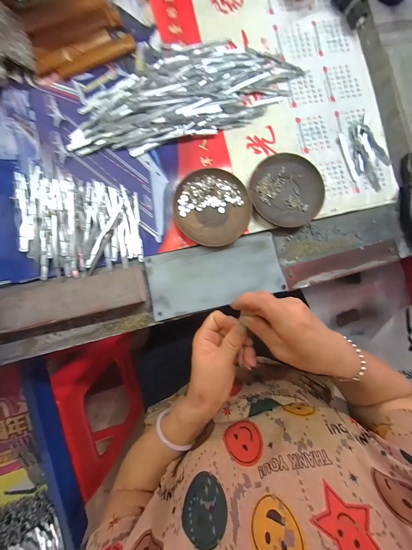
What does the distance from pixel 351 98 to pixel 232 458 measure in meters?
0.58

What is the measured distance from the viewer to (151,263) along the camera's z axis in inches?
11.71

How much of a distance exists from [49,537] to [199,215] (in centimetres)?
61.3

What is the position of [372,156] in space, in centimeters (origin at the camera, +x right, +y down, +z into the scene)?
(28.2, -20.1, 34.7)

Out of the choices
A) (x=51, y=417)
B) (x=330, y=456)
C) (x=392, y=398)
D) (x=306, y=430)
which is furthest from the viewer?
(x=51, y=417)

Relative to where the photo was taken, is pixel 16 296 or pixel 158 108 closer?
pixel 16 296

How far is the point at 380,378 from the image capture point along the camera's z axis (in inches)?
11.40

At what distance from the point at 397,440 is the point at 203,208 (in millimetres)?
373

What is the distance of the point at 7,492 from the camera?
1.383 ft

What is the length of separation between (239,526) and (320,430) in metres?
0.13

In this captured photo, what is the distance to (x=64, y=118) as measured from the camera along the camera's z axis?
30.8 centimetres

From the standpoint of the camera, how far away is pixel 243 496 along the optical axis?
0.21 m

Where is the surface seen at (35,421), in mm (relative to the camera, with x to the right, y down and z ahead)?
(-308, 264, 370)

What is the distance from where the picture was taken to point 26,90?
302 millimetres

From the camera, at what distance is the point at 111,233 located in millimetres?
290

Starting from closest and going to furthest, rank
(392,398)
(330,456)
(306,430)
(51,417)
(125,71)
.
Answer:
(330,456) → (306,430) → (392,398) → (125,71) → (51,417)

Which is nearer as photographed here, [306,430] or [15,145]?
[306,430]

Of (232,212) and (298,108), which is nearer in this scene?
(232,212)

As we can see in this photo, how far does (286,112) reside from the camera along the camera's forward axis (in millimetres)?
341

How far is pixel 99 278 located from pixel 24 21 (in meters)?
0.36

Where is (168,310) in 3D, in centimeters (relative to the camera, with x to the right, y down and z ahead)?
(-5.5, 5.1, 29.5)

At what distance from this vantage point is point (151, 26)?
32.7cm

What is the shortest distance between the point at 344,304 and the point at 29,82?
3.862 ft
